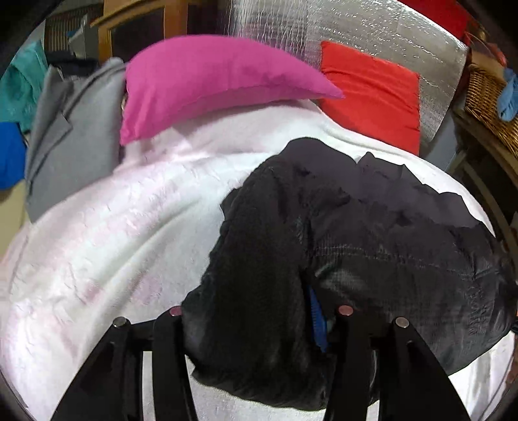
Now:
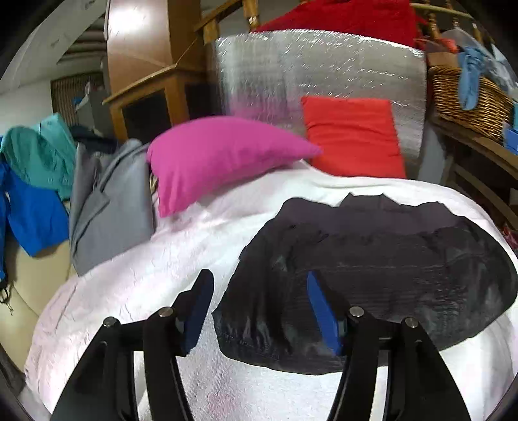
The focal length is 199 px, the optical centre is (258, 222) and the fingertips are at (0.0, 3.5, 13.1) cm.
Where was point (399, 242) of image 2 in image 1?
[435, 232]
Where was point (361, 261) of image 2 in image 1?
[401, 249]
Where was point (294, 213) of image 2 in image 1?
[305, 158]
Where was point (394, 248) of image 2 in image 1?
[432, 239]
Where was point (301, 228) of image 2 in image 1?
[318, 178]
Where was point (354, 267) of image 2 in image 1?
[392, 256]
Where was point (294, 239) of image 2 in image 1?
[311, 192]
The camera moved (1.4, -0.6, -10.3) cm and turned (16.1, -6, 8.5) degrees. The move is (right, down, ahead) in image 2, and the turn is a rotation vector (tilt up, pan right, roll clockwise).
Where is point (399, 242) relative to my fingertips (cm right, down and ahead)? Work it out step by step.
Same point in image 1: (435, 232)
Lens distortion: too large to triangulate
Depth by eye: about 23.9 cm
Right of the camera: about 20.9 cm
Down from the camera: about 3.1 cm
Offset = (right, down, depth) - fingertips = (20.9, 3.1, 23.9) - (0.0, 3.5, 13.1) = (20.9, -0.4, 10.8) cm
Would closing now pinch that exact spot? no
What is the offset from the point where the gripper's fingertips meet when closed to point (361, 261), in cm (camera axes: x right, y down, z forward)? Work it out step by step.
Same point in image 1: (401, 249)
Lens distortion: too large to triangulate
Depth by eye: about 22.7 cm
Right of the camera: about 13.3 cm
Down from the camera: about 5.1 cm
Offset = (right, down, depth) - fingertips = (13.3, 5.1, 22.7) - (0.0, 3.5, 13.1) = (13.3, 1.6, 9.6) cm
Would closing now pinch that exact spot? no
